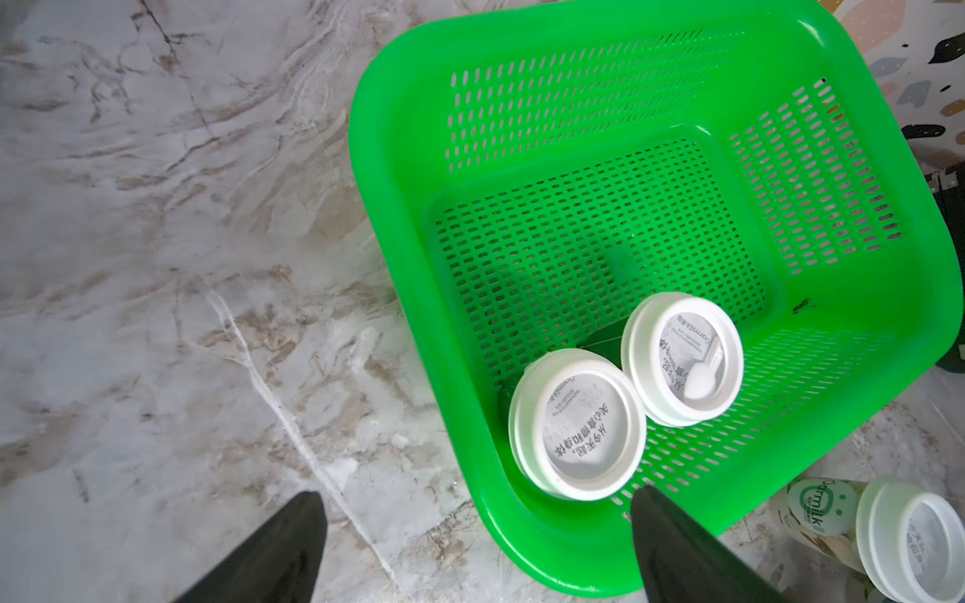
The side offset from the fingertips to the green basket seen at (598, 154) works out to 10.4 centimeters right.
For the fingertips to be even with the green basket, the arm must advance 25.5 centimeters.
